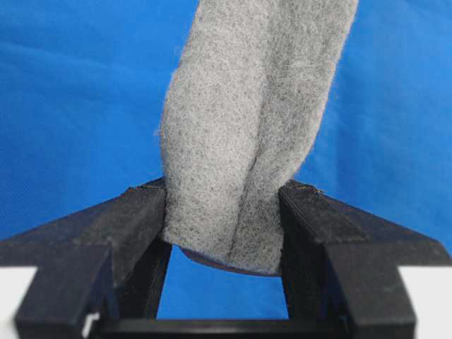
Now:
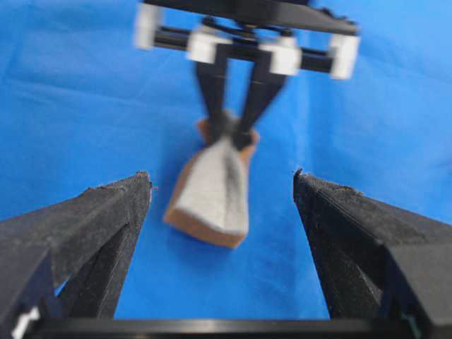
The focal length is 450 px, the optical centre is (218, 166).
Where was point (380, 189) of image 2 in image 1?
[422, 190]
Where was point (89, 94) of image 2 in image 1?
[62, 54]
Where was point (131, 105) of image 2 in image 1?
[115, 70]
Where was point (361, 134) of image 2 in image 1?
[406, 114]
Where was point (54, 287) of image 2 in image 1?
on the gripper
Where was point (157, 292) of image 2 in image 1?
hidden
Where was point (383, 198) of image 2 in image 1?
[426, 202]
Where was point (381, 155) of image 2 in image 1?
[428, 144]
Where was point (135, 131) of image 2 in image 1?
[120, 107]
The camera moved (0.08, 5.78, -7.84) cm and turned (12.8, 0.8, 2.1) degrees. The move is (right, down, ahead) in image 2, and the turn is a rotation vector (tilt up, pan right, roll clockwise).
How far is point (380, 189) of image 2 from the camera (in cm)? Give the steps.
In image 1: (422, 190)
Lens distortion: small
Corrected for the turn = (422, 190) rotated by (-12.8, -0.8, -2.1) degrees = (424, 285)
Shift in y = 285 − 189 = 96 px
Pixels from centre = 285 − 166 = 119 px
Depth = (focal length × move down − pixels from centre × move ahead) / shift = (450 × 5.78 − 119 × (-7.84)) / 96 = (2601 − (-932.96)) / 96 = 3533.96 / 96 = 36.8 cm
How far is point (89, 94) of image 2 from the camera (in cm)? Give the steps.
In image 1: (62, 54)
Lens distortion: small
Corrected for the turn = (62, 54) rotated by (-12.8, -0.8, -2.1) degrees = (57, 162)
Shift in y = 162 − 94 = 68 px
Pixels from centre = 162 − 166 = -4 px
Depth = (focal length × move down − pixels from centre × move ahead) / shift = (450 × 5.78 − (-4) × (-7.84)) / 68 = (2601 − 31.36) / 68 = 2569.64 / 68 = 37.8 cm
